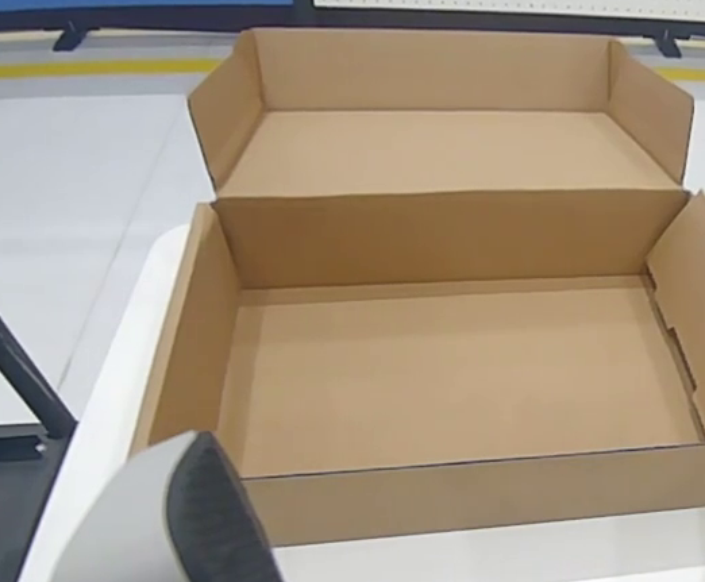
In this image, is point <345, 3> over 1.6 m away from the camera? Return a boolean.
true
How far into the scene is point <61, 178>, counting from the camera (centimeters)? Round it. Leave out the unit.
174
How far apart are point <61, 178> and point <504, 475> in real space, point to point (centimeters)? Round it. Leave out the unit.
164
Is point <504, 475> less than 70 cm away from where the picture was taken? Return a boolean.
true
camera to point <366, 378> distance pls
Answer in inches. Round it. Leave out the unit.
17
